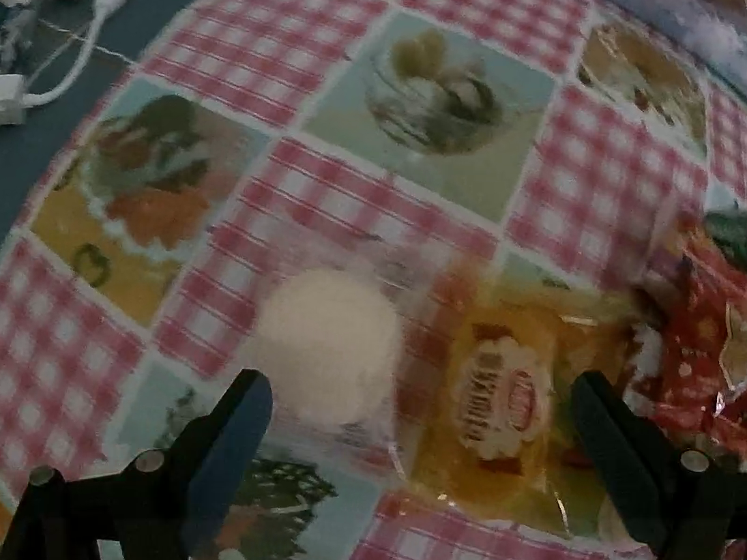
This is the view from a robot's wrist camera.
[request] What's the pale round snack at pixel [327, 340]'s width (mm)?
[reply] 51 mm
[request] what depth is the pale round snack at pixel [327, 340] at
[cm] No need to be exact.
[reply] It's about 13 cm away.
